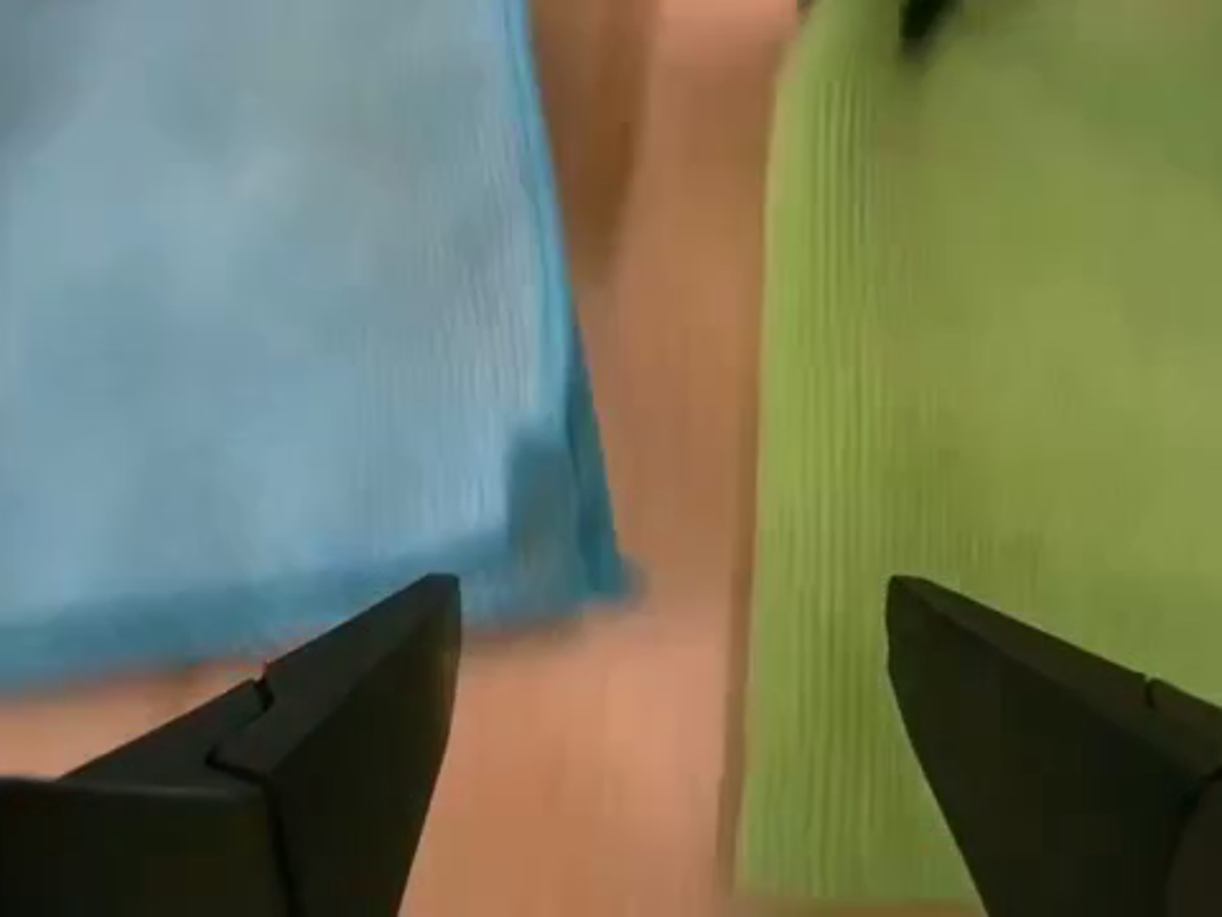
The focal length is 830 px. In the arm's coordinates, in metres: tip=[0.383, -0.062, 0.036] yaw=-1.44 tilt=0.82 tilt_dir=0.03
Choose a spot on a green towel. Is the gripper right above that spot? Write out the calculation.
Green towel: at (1088, 319)
Where the gripper would land: (641, 666)
Error right in the picture ≈ 0.094 m
Error up in the picture ≈ 0.071 m
Picture right, in the arm's axes = (cos(yaw), sin(yaw)) = (cos(-1.44), sin(-1.44)) = (0.130, -0.991)
Picture up, in the arm's axes = (-sin(yaw), cos(yaw)) = (0.991, 0.130)
Move = error right · picture right + error up · picture up = 0.094 · (0.130, -0.991) + 0.071 · (0.991, 0.130) = (0.083, -0.084) m
Goal = tip + move = (0.383, -0.062) + (0.083, -0.084) = (0.466, -0.146) m
Length of the move = √(0.083² + (-0.084)²) = 0.118 m
Lined up (within 0.02 m)? 0.118 ≥ 0.02, so no
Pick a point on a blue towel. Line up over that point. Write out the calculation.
Blue towel: at (182, 380)
Where the gripper would land: (641, 666)
Error right in the picture ≈ -0.079 m
Error up in the picture ≈ 0.043 m
Picture right, in the arm's axes = (cos(yaw), sin(yaw)) = (cos(-1.44), sin(-1.44)) = (0.130, -0.991)
Picture up, in the arm's axes = (-sin(yaw), cos(yaw)) = (0.991, 0.130)
Move = error right · picture right + error up · picture up = -0.079 · (0.130, -0.991) + 0.043 · (0.991, 0.130) = (0.032, 0.084) m
Goal = tip + move = (0.383, -0.062) + (0.032, 0.084) = (0.415, 0.022) m
Length of the move = √(0.032² + 0.084²) = 0.090 m
Lined up already (within 0.02 m)? 0.090 ≥ 0.02, so no
